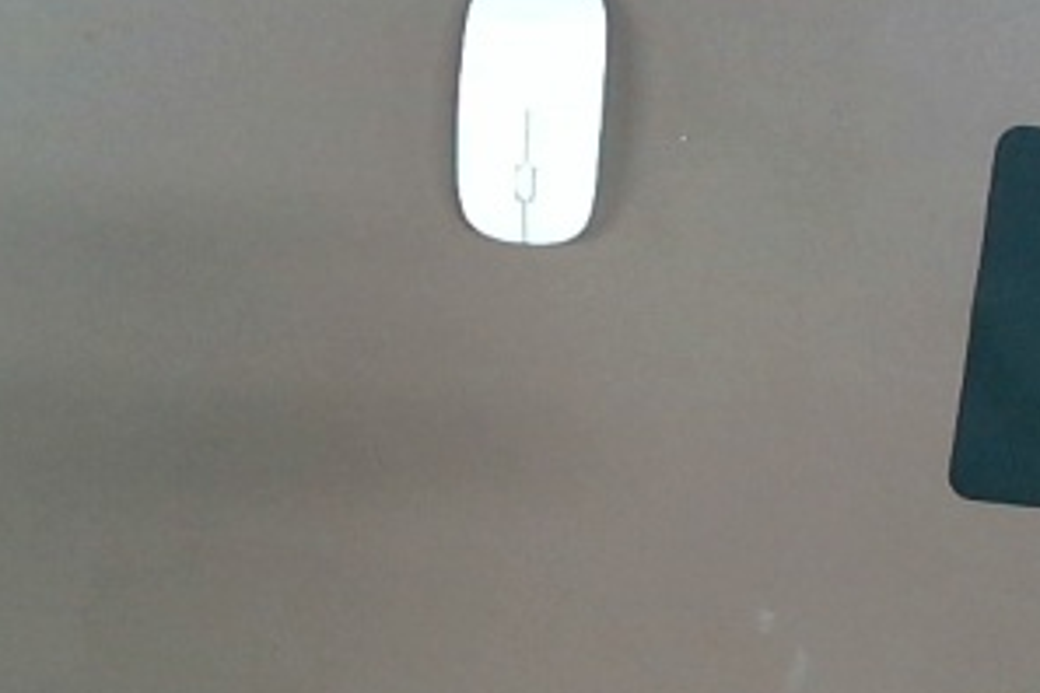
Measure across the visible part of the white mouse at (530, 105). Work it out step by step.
Physical size ≈ 5.8 cm
Endpoints: (461, 102), (601, 110)
Size in the image = sqrt((601 - 461)^2 + (110 - 102)^2) = 140 px
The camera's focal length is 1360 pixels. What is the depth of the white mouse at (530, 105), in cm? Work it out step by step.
Depth = focal length * physical size / size in the image = 1360 * 5.8 / 140 = 56.3 cm
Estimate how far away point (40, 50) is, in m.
0.56
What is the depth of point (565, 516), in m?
0.59
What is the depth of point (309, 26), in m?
0.56
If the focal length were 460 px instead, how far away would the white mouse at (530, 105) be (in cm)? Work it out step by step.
Depth = focal length * physical size / size in the image = 460 * 5.8 / 140 = 19.1 cm
